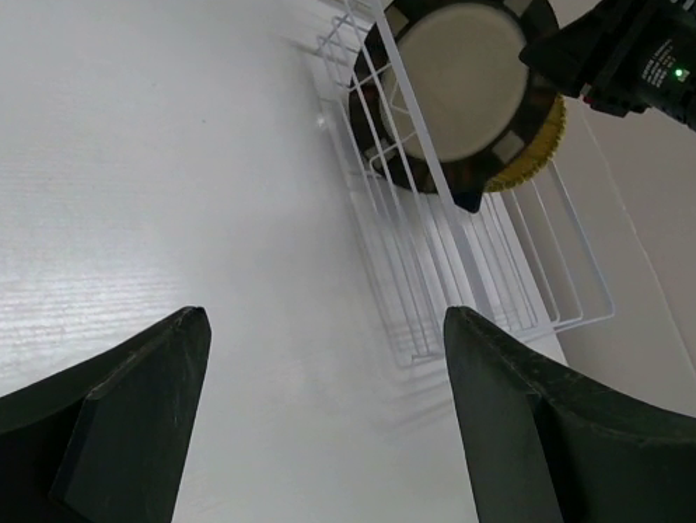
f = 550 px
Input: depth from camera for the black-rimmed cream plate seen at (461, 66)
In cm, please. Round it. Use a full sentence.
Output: The scene depth at the black-rimmed cream plate seen at (461, 66) is 54 cm.
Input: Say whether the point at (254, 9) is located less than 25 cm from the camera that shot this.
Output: Nope
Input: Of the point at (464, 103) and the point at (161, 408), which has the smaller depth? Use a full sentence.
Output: From the camera's viewpoint, the closer of the point at (464, 103) and the point at (161, 408) is the point at (161, 408).
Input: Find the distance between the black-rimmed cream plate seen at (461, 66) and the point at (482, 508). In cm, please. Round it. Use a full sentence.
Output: In the real scene, the black-rimmed cream plate seen at (461, 66) and the point at (482, 508) are separated by 49 cm, point to point.
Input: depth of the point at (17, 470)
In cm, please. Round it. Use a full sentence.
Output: Along the camera's viewing axis, the point at (17, 470) is 6 cm out.
